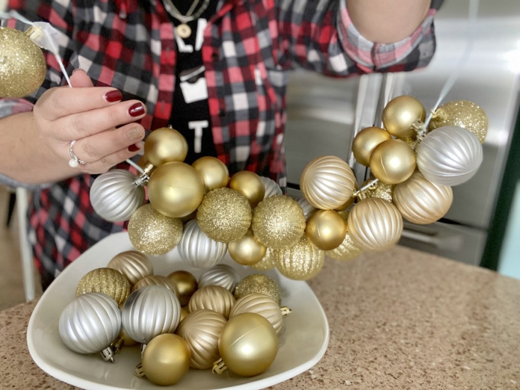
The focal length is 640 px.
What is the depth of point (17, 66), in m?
0.451
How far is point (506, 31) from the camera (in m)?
0.587
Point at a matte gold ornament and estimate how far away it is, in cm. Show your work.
Position in the image: (247, 345)
Endpoints: (220, 372), (265, 319)
Size in the image = √((265 − 220)² + (372 − 319)²) = 70 px
True size ≈ 5.1 cm
Distance from the camera = focal length × true size / size in the image = 640 × 5.1 / 70 = 46.6 cm
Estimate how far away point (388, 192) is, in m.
0.529
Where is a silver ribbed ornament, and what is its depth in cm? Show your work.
Position in the image: (449, 155)
Endpoints: (417, 163), (481, 148)
Size in the image = √((481 − 417)² + (163 − 148)²) = 66 px
True size ≈ 5.0 cm
Distance from the camera = focal length × true size / size in the image = 640 × 5.0 / 66 = 48.5 cm
